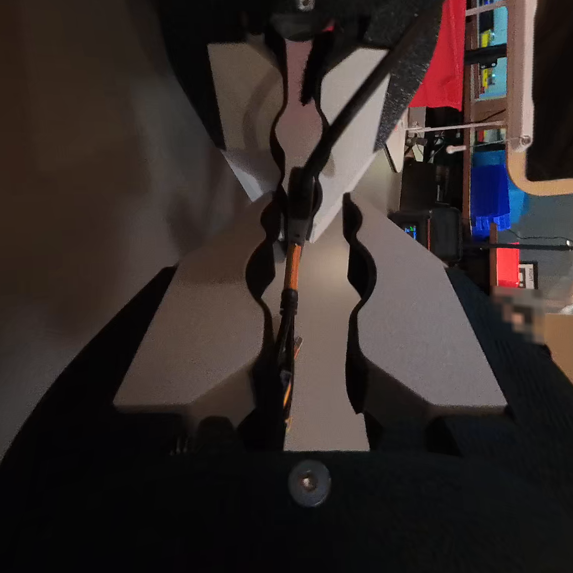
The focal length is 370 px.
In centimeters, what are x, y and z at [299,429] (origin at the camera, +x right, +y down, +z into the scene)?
(1.1, 9.8, 28.7)

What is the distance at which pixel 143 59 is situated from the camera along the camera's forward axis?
5.33 inches

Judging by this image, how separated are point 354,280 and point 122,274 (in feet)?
0.284

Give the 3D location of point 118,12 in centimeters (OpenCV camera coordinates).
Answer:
(-6.2, -10.2, 12.4)

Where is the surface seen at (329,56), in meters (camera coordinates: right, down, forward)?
(0.015, -0.082, 0.116)

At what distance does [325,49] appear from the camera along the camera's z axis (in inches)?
4.73

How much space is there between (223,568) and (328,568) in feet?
0.040

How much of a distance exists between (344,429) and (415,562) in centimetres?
34.0

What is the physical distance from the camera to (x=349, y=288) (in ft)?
1.195

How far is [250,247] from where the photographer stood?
10.3cm

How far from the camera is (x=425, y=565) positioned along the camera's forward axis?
0.048 metres

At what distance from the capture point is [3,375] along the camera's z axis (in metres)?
0.114

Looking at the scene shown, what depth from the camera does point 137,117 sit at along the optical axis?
137mm

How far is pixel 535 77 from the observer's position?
15.26 inches

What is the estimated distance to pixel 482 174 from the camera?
1.746 metres

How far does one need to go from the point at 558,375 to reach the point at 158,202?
0.142 m

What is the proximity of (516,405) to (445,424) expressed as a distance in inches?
0.52
